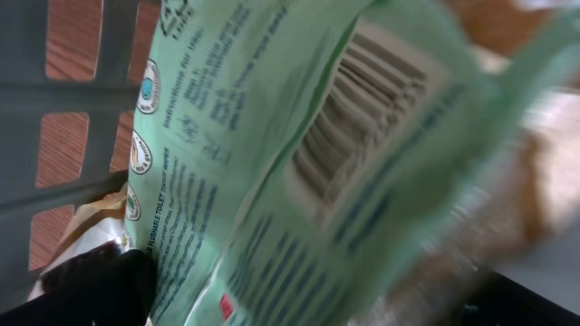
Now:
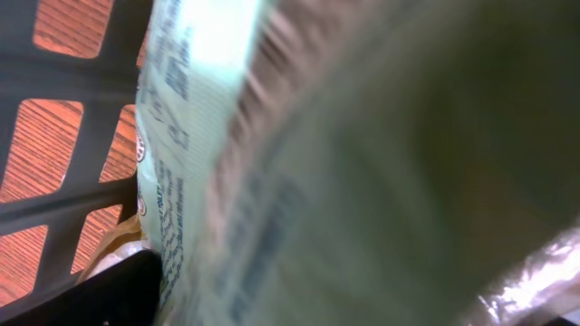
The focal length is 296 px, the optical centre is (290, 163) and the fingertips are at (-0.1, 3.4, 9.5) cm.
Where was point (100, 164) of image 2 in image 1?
[107, 159]
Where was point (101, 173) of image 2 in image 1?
[110, 165]
